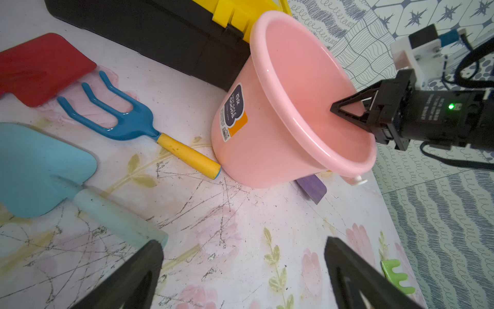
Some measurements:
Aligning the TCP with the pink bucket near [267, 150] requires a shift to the right.
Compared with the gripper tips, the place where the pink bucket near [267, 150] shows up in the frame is higher.
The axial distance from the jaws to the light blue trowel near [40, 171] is 3.5 inches.
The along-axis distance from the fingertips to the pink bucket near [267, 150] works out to 4.7 inches.
